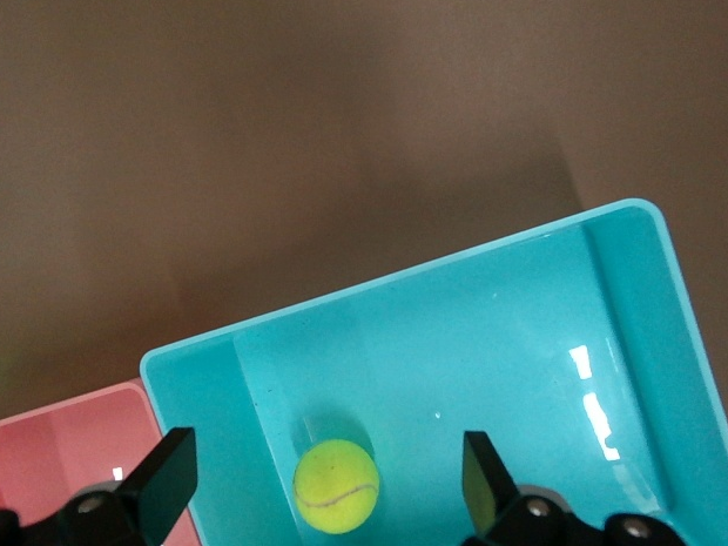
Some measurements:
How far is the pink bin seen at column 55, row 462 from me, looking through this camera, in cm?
The range from the camera to the pink bin seen at column 55, row 462 is 44.7 centimeters.
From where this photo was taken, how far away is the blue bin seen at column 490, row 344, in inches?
The camera sees the blue bin seen at column 490, row 344 at a depth of 13.4 inches.
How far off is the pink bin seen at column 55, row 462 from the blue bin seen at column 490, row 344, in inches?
The real-world distance between the blue bin seen at column 490, row 344 and the pink bin seen at column 55, row 462 is approximately 17.2 inches.
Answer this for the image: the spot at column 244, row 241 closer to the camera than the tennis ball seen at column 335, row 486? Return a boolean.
false
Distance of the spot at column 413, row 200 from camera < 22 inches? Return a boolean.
true
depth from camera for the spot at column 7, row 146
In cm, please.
Measured from the camera, the spot at column 7, row 146 is 41.9 centimeters away.
